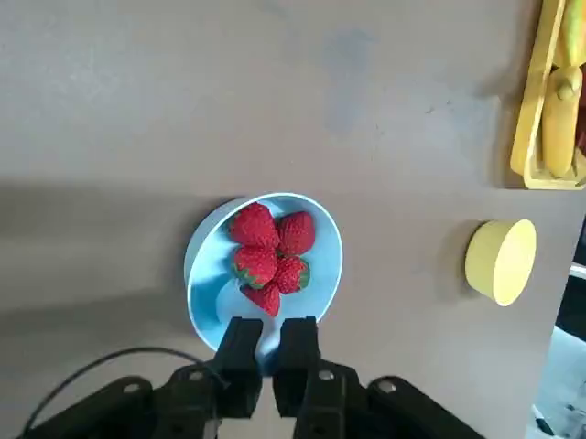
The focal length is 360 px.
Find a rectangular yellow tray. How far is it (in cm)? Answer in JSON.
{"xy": [526, 155], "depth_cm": 46.2}
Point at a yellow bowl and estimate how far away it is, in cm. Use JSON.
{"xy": [515, 242], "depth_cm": 49.4}
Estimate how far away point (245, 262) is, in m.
0.239
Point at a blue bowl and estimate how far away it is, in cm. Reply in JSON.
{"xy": [212, 273], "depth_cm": 24.8}
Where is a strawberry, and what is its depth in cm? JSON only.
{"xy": [251, 226], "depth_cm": 23.3}
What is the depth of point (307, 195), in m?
0.302
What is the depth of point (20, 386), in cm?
20.8
